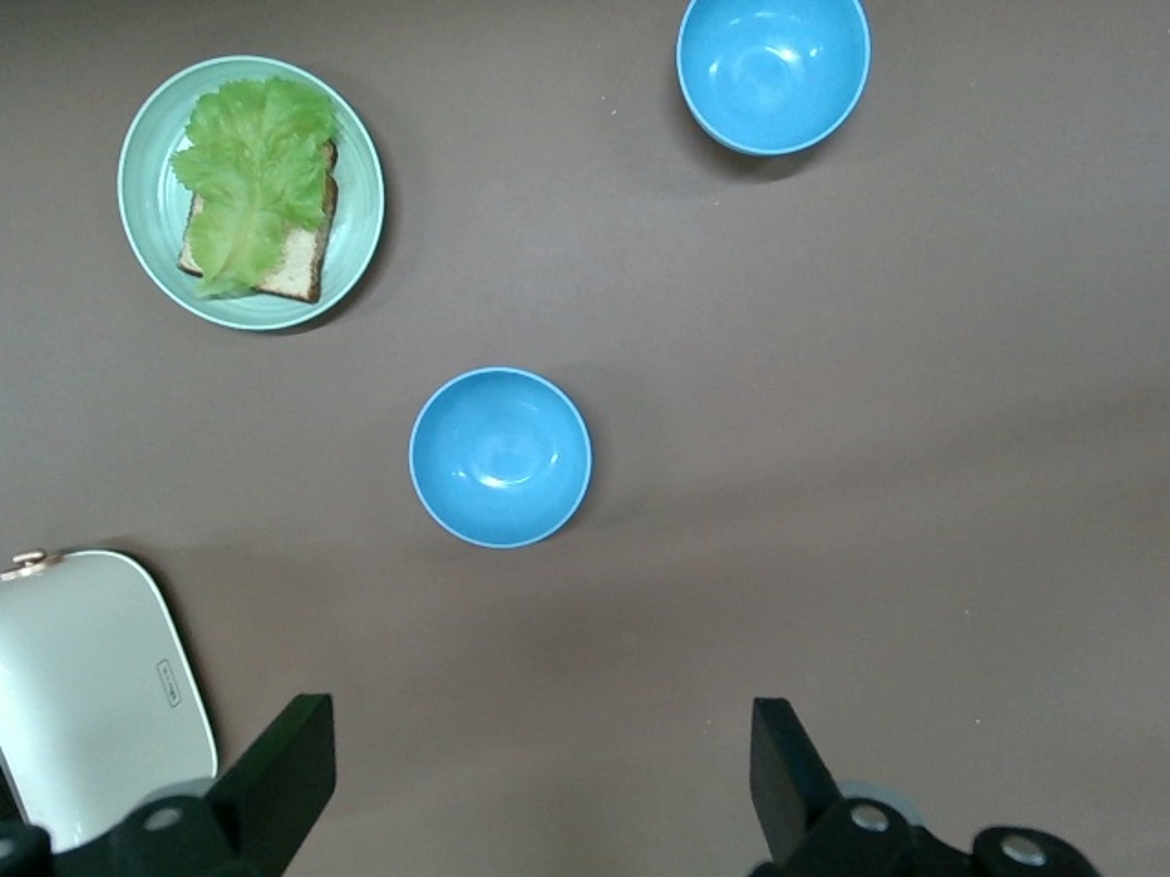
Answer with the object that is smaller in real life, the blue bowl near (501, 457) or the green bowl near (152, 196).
the blue bowl
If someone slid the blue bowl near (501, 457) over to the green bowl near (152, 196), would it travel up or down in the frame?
up
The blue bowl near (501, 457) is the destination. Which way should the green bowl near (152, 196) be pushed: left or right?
right
